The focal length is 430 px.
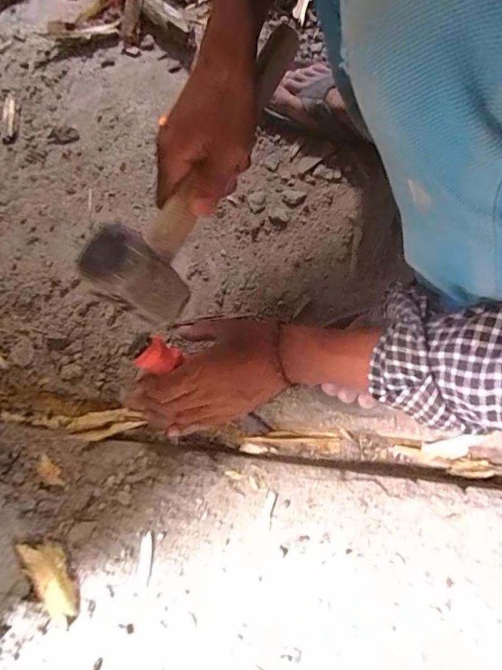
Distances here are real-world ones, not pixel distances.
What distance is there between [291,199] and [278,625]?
1.452ft

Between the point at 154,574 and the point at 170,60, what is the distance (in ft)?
2.134

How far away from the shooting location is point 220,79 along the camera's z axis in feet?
0.990

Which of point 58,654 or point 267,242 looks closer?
point 58,654

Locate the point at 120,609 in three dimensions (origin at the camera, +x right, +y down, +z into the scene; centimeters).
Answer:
(-10.6, 22.8, 41.7)

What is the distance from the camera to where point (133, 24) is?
0.614 m

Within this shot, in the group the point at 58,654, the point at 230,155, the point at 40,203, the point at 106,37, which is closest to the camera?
the point at 230,155

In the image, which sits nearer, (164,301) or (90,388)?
(164,301)

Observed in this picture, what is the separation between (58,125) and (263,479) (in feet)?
1.765

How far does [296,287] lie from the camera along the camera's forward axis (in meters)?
0.504

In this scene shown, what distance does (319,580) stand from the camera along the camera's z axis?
0.405m

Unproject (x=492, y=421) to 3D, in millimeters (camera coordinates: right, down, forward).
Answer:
(160, 55, 276)

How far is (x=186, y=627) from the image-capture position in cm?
40.9

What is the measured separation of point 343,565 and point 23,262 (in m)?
0.482

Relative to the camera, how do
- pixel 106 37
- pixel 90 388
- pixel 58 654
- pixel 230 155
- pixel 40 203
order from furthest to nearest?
pixel 106 37 → pixel 40 203 → pixel 90 388 → pixel 58 654 → pixel 230 155

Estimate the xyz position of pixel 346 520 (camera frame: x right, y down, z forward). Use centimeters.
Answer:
(9.2, 16.7, 41.6)

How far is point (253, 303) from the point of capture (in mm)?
503

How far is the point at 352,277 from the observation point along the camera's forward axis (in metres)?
0.500

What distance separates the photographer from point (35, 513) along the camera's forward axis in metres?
0.436

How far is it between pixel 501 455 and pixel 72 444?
1.462 ft

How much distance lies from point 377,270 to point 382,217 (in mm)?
83

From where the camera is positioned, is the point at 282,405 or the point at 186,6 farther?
the point at 186,6

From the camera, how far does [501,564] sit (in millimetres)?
391
